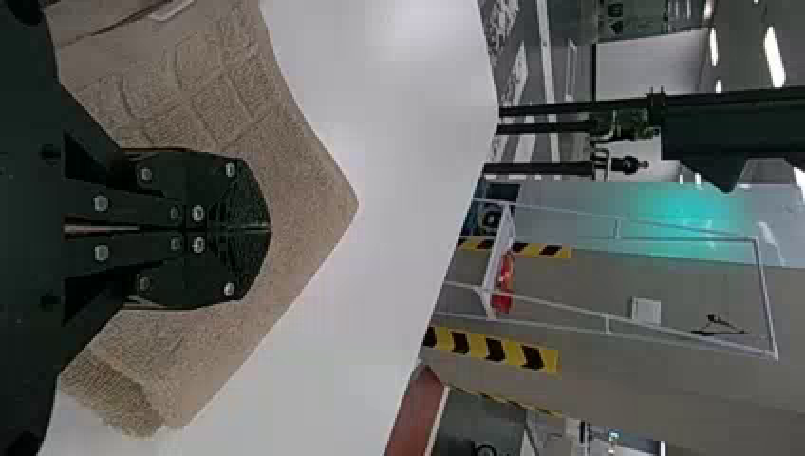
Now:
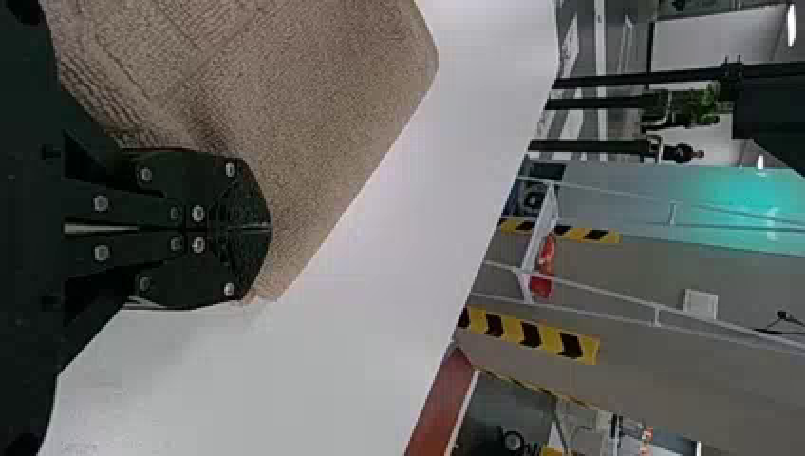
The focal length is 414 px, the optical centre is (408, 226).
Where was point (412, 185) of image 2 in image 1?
[371, 247]
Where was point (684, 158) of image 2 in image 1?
[631, 169]
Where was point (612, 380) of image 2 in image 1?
[572, 389]
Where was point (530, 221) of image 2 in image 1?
[489, 240]
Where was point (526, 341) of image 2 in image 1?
[491, 356]
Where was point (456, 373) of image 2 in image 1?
[426, 391]
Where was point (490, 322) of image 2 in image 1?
[456, 339]
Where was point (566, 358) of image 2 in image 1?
[529, 369]
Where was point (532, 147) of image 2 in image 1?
[487, 170]
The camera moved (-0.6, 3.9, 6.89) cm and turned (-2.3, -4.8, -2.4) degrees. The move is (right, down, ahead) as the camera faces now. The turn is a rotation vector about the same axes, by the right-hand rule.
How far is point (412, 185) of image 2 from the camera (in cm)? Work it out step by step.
Same point in image 1: (371, 247)
Lens distortion: small
With the camera's turn undone = (371, 247) rotated by (2.3, 4.8, 2.4) degrees = (405, 229)
Parallax in y = 229 - 185 = 44 px
Pixels from centre = 229 - 226 = 3 px
Depth = (focal length * move down - pixels from centre * move ahead) / parallax = (414 * 3.9 - 3 * 6.89) / 44 = (1614.6 - 20.67) / 44 = 1593.93 / 44 = 36.2 cm
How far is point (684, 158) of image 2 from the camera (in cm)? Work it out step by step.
Same point in image 1: (631, 169)
Lens distortion: small
With the camera's turn undone = (631, 169) rotated by (2.3, 4.8, 2.4) degrees = (682, 159)
Parallax in x = 682 - 684 = -2 px, too small to triangulate
Depth by eye ~ 948.3 cm
